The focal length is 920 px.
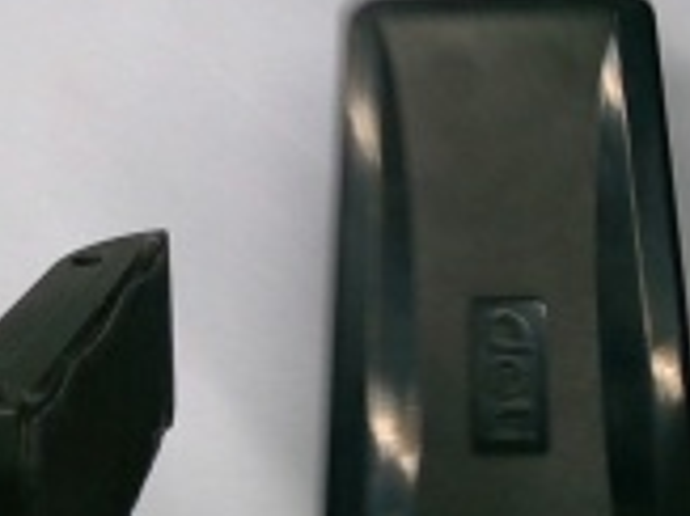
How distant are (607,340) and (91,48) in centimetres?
11.7

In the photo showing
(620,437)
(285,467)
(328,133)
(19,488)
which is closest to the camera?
(19,488)

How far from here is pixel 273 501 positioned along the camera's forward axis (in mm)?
148

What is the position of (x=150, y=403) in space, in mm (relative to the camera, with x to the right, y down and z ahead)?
(-19, 14, 93)

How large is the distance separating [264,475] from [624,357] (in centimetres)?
6.1

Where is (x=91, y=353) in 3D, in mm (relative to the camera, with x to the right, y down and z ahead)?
(-21, 8, 78)

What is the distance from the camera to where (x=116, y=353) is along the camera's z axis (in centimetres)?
8.3

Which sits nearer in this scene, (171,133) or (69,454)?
(69,454)

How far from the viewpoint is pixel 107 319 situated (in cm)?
8.2

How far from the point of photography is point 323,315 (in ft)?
0.520

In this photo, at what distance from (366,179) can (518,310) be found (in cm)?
2.9

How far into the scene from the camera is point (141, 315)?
89 millimetres

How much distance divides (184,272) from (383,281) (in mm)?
48

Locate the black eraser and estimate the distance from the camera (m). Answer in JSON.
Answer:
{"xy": [510, 353], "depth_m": 0.124}

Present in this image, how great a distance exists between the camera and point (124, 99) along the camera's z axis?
17.7 centimetres

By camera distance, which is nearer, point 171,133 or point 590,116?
point 590,116

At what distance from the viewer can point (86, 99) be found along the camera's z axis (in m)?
0.178

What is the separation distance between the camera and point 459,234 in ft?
0.427
